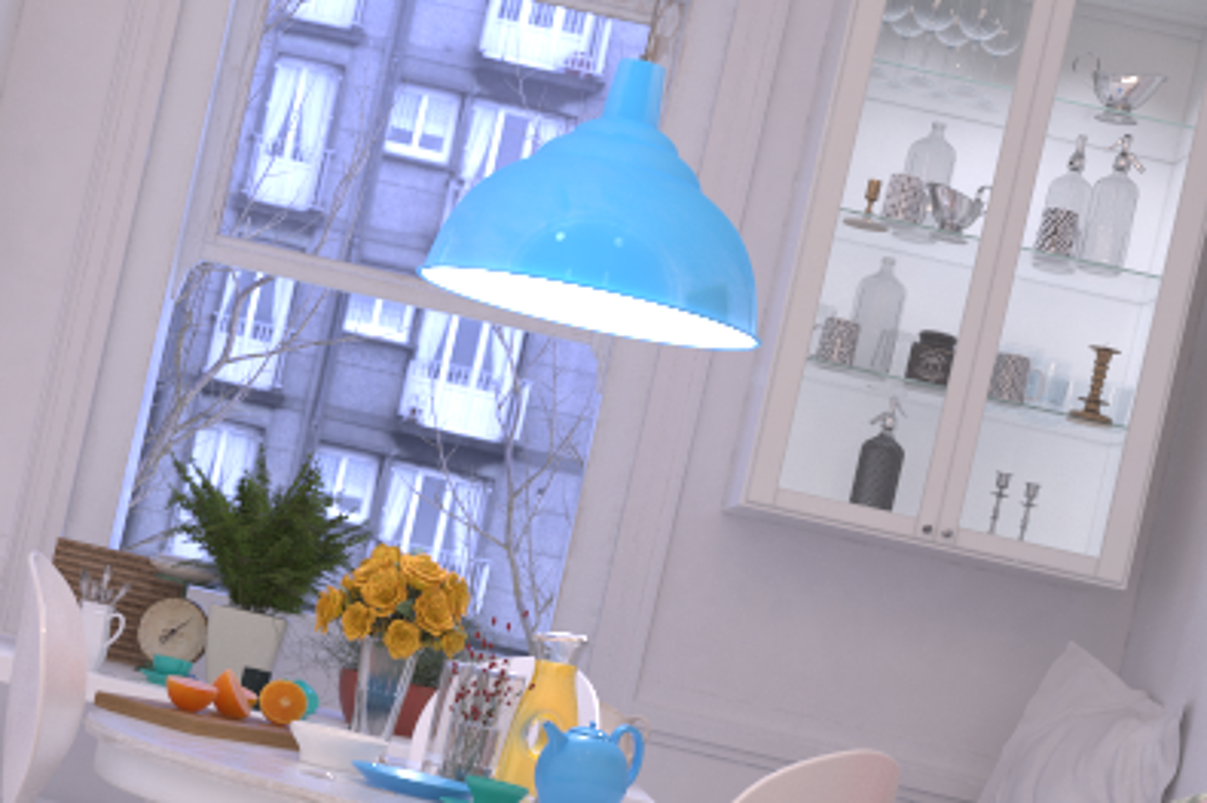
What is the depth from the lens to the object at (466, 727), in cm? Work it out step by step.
Edges: (493, 657), (447, 777)
Real size across the view ≈ 20.1 cm
Size in pixels = √((493 - 447)² + (777 - 657)²) = 129 px
Focal length ≈ 2710 px
Depth = focal length · real size / size in pixels = 2710 · 20.1 / 129 = 422.3 cm
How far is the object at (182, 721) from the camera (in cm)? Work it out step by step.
Edges: (94, 701), (293, 741)
Real size across the view ≈ 31.5 cm
Size in pixels = √((293 - 94)² + (741 - 701)²) = 203 px
Depth = focal length · real size / size in pixels = 2710 · 31.5 / 203 = 420.5 cm
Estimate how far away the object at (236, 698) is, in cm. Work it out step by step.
Edges: (164, 684), (311, 705)
Real size across the view ≈ 23.0 cm
Size in pixels = √((311 - 164)² + (705 - 684)²) = 148 px
Depth = focal length · real size / size in pixels = 2710 · 23.0 / 148 = 421.1 cm
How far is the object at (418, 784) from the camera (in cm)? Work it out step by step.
Edges: (354, 768), (469, 795)
Real size across the view ≈ 16.7 cm
Size in pixels = √((469 - 354)² + (795 - 768)²) = 118 px
Depth = focal length · real size / size in pixels = 2710 · 16.7 / 118 = 383.5 cm
